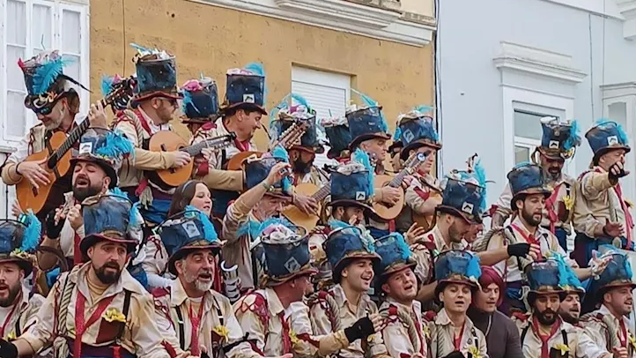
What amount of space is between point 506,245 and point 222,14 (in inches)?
308

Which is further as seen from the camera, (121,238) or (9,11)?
(9,11)

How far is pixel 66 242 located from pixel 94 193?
0.52 meters

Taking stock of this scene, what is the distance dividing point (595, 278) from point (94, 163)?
14.7 feet

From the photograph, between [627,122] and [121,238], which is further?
[627,122]

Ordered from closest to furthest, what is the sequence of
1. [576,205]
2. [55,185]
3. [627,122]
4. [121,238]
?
1. [121,238]
2. [55,185]
3. [576,205]
4. [627,122]

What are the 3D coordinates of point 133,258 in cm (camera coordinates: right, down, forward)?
(-116, 50, 958)

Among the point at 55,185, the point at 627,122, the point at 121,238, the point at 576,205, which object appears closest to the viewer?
the point at 121,238

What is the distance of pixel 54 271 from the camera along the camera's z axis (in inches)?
384

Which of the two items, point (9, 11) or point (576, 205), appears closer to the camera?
point (576, 205)

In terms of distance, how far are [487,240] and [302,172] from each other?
1544 millimetres

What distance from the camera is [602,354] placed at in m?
11.1

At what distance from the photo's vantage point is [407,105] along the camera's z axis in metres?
20.8

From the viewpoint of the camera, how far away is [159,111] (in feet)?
34.6

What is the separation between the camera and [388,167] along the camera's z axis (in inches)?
504

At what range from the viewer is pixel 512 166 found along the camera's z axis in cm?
2161

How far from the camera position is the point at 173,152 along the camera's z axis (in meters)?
10.2

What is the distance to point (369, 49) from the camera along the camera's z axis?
20.5m

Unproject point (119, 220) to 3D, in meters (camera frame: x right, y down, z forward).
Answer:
(-1.11, 0.23, 8.53)

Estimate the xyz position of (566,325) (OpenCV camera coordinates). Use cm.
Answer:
(185, 109, 1141)

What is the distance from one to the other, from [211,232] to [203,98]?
92.4 inches

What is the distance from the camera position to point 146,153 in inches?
396

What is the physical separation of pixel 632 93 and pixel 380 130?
1233cm
